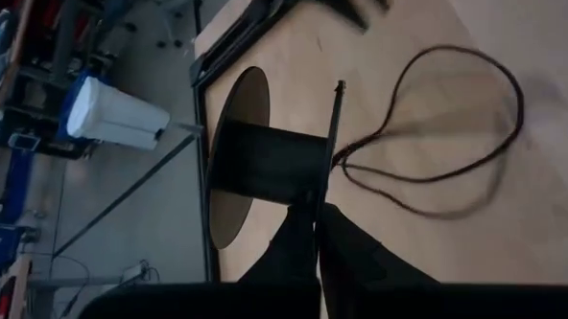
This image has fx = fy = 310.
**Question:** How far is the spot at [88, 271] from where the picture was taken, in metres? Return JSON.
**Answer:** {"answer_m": 2.98}

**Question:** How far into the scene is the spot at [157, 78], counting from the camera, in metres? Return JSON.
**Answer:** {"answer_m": 2.89}

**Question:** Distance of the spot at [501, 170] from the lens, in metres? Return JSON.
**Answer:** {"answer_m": 0.30}

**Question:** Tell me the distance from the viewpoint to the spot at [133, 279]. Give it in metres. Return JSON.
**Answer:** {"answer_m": 2.30}

